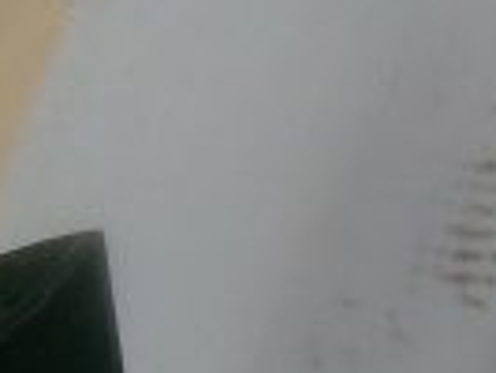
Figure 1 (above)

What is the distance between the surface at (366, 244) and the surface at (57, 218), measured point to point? 0.172 metres.
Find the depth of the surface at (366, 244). 0.389 metres.
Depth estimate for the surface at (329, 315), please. 0.384 metres.
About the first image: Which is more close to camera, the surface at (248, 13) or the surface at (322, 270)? The surface at (322, 270).
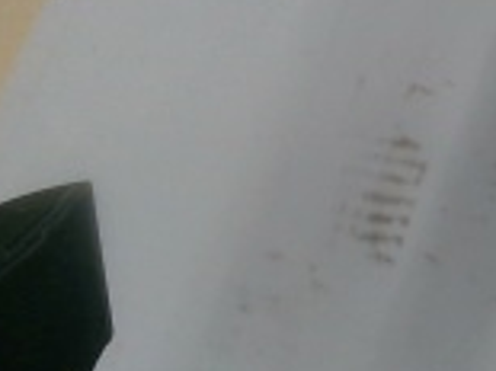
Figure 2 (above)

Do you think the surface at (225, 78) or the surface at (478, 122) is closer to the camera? The surface at (478, 122).
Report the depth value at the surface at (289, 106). 0.410 metres.
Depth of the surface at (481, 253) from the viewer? 0.349 metres.
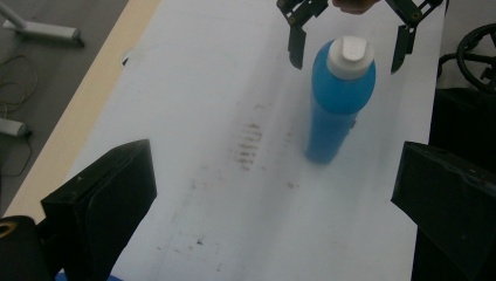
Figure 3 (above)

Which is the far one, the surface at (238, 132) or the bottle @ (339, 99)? The surface at (238, 132).
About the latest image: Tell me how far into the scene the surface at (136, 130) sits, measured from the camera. 0.412 metres.
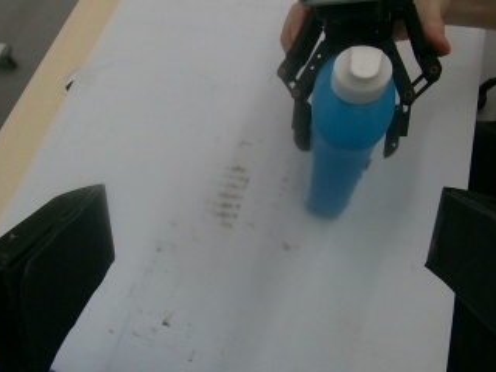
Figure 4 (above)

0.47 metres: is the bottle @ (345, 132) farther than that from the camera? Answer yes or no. No.
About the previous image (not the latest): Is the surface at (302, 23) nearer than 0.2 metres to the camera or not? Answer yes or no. No.
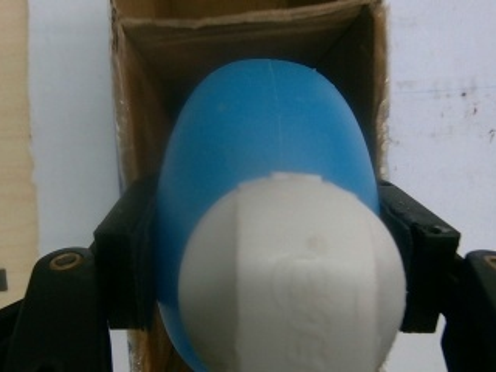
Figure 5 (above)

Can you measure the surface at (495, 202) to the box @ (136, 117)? 0.310 metres.
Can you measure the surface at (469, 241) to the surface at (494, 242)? 0.022 metres.
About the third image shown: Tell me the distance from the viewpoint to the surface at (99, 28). 1.478 metres.
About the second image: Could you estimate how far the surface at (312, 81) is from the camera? 0.411 metres.
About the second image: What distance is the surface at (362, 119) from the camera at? 0.394 metres.
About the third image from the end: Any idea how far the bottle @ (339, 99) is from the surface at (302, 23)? 0.103 metres.
